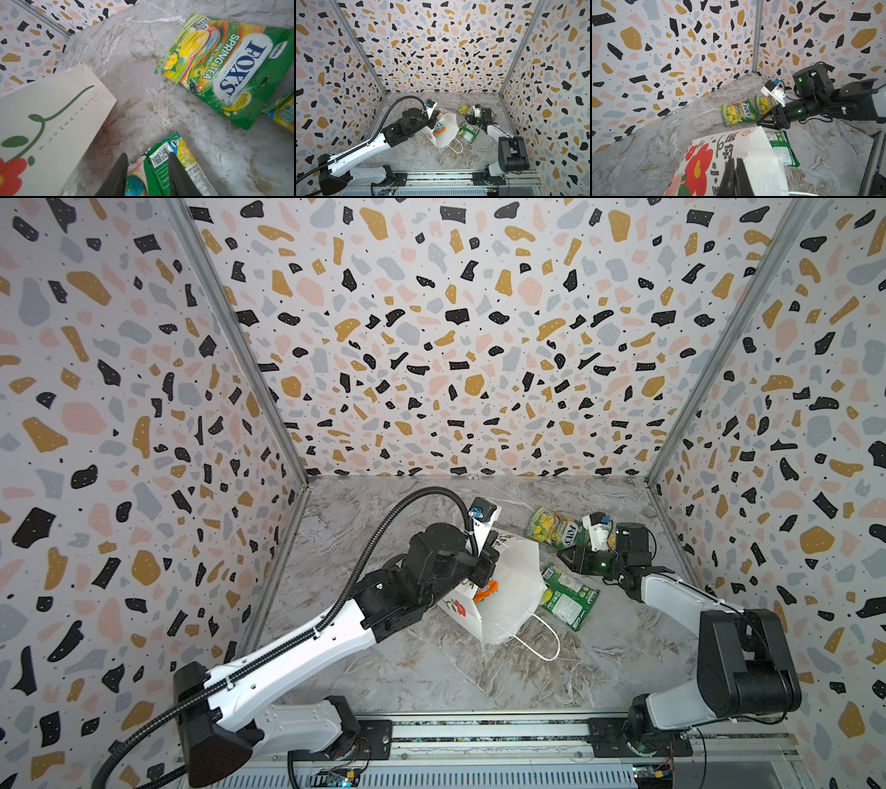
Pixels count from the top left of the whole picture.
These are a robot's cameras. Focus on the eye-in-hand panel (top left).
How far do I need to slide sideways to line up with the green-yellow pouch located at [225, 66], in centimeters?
11.1cm to the right

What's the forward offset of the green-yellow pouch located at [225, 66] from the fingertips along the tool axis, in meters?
0.095m

